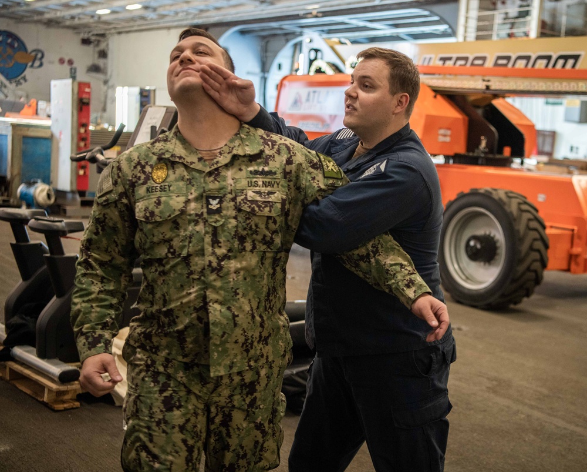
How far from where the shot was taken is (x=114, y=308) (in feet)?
5.56

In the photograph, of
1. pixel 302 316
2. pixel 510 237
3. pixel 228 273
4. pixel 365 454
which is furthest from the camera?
pixel 510 237

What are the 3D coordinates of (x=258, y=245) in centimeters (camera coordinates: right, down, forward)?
(-9, 2, 167)

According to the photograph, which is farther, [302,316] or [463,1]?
[463,1]

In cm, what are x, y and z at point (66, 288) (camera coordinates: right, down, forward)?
(-123, 29, 363)

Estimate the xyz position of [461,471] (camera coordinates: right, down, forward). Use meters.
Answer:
(0.77, 1.08, 3.08)

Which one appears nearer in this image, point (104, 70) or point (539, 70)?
point (539, 70)

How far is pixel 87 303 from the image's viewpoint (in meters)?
1.64

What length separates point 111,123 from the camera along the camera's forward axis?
1009 inches

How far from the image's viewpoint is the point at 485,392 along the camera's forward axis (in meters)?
4.09

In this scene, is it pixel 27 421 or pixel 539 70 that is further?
pixel 539 70

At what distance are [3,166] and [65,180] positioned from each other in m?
1.31

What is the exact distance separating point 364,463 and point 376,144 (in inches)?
68.1

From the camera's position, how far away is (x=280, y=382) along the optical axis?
5.75 ft

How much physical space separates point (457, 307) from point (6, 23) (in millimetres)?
22487

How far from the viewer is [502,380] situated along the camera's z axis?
4.31 m

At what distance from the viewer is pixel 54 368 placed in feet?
11.3

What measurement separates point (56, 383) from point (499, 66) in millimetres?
5209

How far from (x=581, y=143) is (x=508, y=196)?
11.4m

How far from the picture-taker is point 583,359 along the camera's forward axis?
4848 mm

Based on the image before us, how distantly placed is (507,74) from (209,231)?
18.7 feet

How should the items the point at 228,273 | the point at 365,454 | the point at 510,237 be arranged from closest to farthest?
the point at 228,273
the point at 365,454
the point at 510,237

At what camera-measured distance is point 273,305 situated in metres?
1.73
